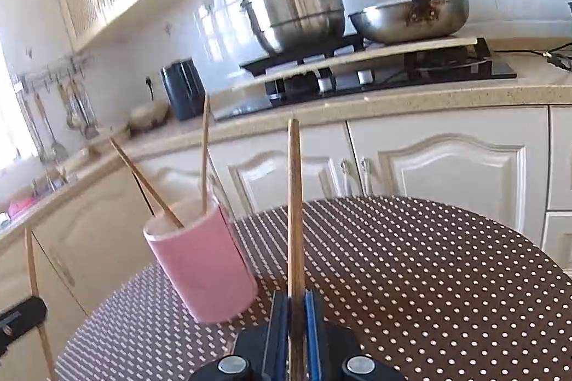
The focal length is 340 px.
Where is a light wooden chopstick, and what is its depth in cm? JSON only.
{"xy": [295, 170], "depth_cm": 18.3}
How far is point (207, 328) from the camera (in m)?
0.324
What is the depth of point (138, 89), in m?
1.652
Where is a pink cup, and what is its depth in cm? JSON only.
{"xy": [201, 256], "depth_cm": 29.5}
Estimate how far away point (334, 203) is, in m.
0.480
